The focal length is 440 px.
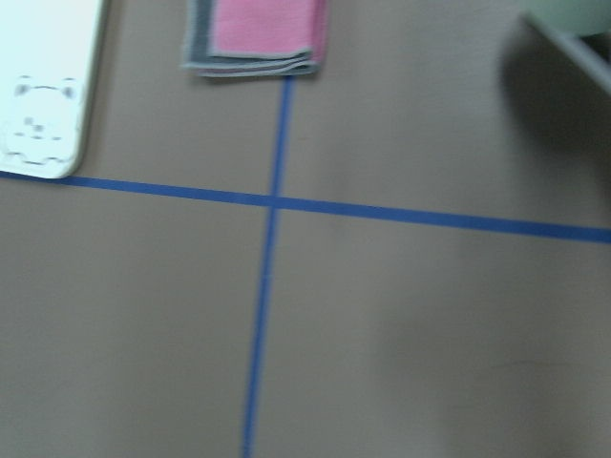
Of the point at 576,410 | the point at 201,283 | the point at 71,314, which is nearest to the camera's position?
the point at 576,410

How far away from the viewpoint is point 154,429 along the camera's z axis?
38.6 cm

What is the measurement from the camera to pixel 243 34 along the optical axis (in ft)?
1.274

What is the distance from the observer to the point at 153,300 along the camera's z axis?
398 mm

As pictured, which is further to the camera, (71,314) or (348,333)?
(71,314)

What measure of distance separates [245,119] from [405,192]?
0.154 meters

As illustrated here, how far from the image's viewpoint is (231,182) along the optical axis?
38.8 centimetres

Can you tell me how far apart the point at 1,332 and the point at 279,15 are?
0.407 meters

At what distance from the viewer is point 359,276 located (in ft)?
1.149

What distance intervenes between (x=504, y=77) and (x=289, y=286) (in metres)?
0.235

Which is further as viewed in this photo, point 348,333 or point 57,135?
point 57,135

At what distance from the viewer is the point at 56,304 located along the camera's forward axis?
1.393 ft

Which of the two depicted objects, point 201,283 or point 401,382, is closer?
point 401,382

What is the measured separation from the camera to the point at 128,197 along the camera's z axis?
1.359ft

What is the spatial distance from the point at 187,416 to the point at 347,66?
32.8cm

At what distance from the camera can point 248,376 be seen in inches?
14.45

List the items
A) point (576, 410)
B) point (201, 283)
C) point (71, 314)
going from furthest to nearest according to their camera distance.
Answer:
point (71, 314) → point (201, 283) → point (576, 410)

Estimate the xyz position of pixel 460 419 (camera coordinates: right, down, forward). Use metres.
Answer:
(0.113, 0.140, 0.322)

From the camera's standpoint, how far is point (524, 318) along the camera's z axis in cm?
31.7

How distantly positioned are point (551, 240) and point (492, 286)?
5.3 cm

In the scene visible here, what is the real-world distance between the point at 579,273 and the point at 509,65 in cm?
16.4

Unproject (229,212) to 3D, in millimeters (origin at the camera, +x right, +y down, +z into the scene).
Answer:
(-67, -13, 386)

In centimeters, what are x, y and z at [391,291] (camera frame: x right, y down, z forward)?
(6.7, 5.0, 34.3)
